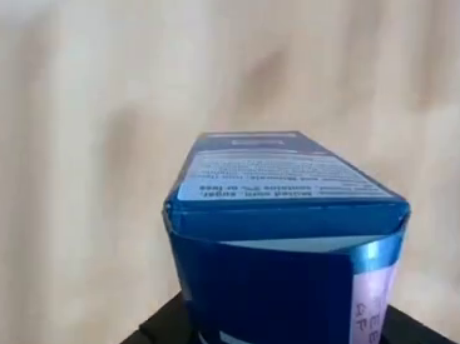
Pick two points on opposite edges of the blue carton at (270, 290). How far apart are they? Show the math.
Physical size ≈ 3.2 cm
Opposite edges: (182, 290), (389, 290)
Size in the image = 389 - 182 = 207 px
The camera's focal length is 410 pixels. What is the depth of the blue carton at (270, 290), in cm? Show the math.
Distance = focal length * physical size / size in the image = 410 * 3.2 / 207 = 6.3 cm
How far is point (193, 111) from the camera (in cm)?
29.3
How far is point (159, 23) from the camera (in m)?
0.280
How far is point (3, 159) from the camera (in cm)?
27.4
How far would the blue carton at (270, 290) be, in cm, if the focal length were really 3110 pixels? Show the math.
Distance = focal length * physical size / size in the image = 3110 * 3.2 / 207 = 48.1 cm
